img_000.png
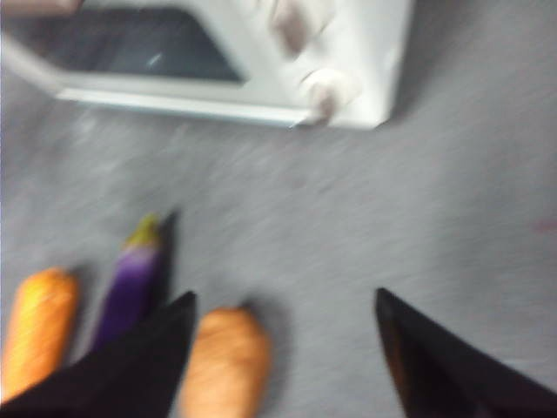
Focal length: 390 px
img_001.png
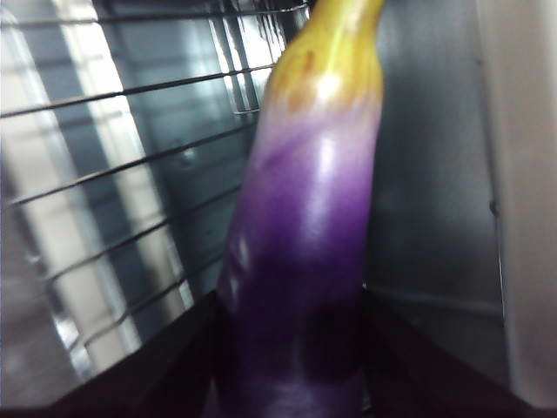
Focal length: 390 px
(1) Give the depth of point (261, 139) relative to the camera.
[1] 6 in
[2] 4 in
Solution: 2
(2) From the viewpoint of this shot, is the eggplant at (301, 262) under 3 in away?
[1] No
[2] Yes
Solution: 1
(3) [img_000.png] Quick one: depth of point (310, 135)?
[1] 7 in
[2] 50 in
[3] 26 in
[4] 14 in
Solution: 4
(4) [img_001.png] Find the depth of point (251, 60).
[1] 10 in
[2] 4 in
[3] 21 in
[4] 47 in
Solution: 1
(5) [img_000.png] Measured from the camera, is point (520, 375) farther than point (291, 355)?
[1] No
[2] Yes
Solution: 1
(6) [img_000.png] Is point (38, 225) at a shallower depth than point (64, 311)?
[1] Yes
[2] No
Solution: 2
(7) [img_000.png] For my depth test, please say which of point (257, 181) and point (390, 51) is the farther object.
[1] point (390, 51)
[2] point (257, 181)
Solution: 2
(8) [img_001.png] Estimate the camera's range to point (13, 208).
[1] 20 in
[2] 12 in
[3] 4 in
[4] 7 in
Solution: 4
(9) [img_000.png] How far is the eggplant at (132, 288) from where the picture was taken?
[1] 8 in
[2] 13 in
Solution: 2
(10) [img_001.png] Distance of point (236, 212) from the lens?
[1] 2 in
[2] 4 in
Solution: 2
